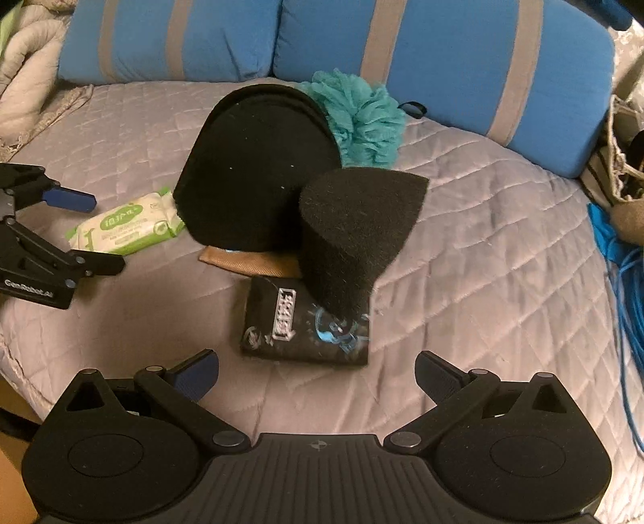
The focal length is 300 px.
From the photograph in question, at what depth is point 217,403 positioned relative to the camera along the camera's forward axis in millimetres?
168

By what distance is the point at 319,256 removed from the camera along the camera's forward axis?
152 mm

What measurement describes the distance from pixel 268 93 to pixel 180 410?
21.2 cm

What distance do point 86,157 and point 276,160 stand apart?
340 millimetres

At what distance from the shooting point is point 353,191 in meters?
0.19

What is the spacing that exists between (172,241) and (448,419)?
0.24m

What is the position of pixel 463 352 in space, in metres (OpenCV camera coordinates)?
(0.105, 0.052, 0.195)

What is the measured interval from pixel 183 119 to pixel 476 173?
0.41 metres

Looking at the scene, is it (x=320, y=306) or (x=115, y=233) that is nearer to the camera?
(x=320, y=306)

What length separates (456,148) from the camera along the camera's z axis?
0.35 m

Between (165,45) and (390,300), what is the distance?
62.0 centimetres

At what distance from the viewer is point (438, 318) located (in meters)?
0.21

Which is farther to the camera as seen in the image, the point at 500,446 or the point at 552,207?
the point at 552,207

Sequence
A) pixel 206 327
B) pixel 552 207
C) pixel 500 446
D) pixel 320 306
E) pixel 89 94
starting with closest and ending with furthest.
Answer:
pixel 500 446
pixel 320 306
pixel 206 327
pixel 552 207
pixel 89 94

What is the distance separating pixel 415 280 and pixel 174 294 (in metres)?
0.19

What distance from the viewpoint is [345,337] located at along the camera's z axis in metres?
0.17

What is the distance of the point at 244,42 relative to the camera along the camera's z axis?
397 mm

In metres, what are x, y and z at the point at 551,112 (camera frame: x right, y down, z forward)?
(0.369, -0.264, 0.311)

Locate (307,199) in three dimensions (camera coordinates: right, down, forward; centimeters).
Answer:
(-0.6, -4.7, 17.2)

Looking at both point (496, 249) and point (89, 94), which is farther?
point (89, 94)

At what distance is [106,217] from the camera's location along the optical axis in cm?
21.7

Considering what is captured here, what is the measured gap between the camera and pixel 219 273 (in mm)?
222

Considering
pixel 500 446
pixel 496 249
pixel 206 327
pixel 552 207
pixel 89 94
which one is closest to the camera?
pixel 500 446
